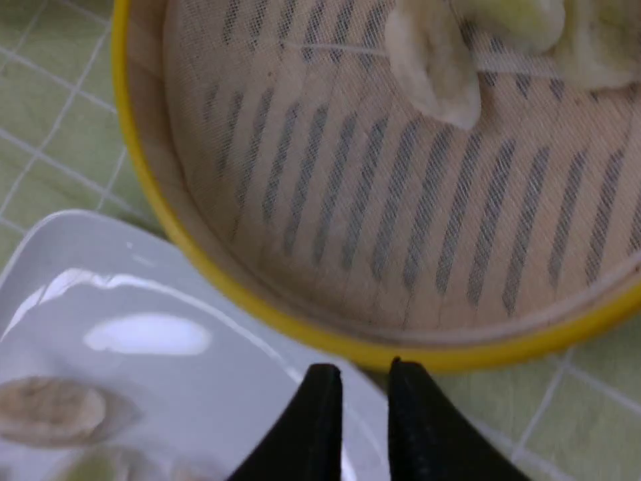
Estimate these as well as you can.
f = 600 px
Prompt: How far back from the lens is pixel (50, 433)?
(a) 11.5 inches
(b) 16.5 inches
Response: a

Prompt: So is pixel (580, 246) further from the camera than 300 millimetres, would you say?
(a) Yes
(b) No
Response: b

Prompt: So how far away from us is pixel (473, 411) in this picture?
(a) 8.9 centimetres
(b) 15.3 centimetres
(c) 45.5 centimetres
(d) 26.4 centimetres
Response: d

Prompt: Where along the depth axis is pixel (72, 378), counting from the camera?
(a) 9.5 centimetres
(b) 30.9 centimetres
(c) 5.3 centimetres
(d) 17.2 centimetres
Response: b

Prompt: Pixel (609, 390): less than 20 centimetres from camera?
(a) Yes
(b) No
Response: b

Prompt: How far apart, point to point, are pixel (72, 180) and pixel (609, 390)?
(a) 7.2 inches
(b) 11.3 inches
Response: b

